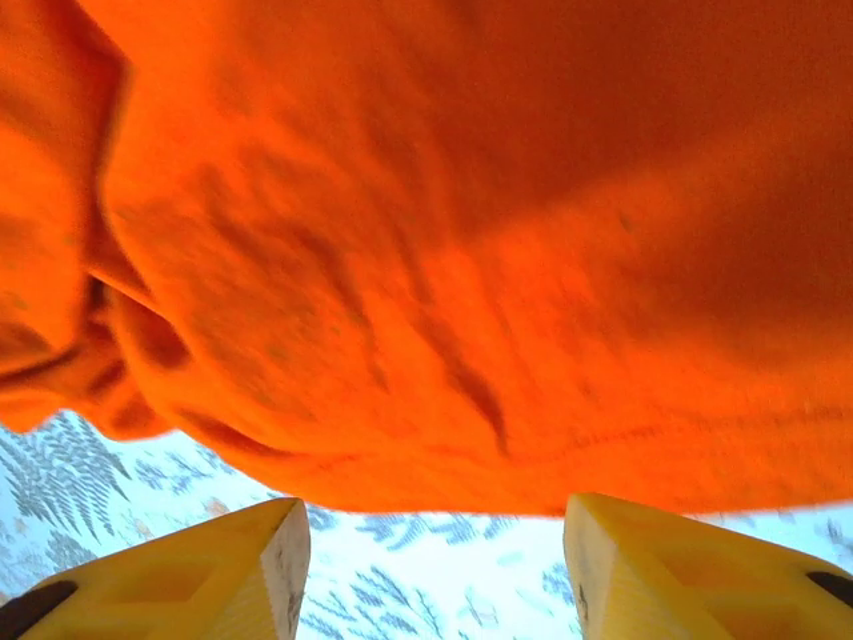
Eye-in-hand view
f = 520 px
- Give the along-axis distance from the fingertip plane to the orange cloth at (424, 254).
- 5.5cm
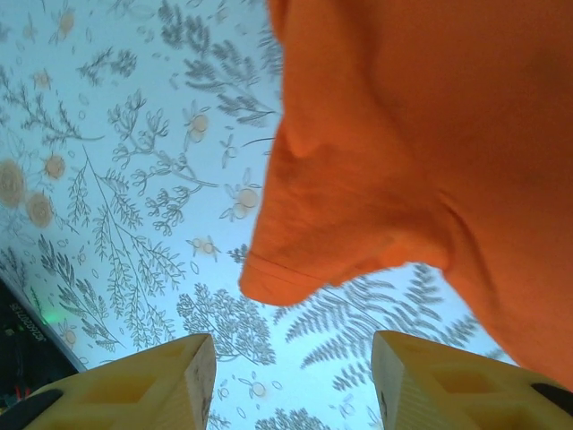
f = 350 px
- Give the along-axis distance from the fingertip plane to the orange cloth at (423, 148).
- 10.1cm
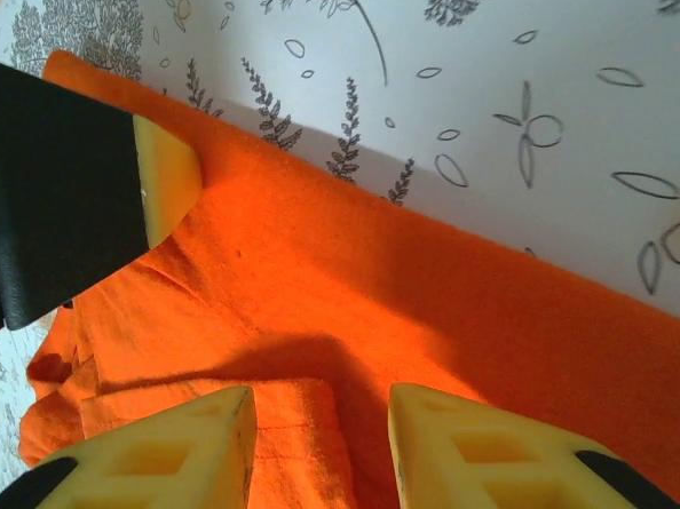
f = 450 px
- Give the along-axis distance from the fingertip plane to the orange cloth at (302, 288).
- 3.8cm
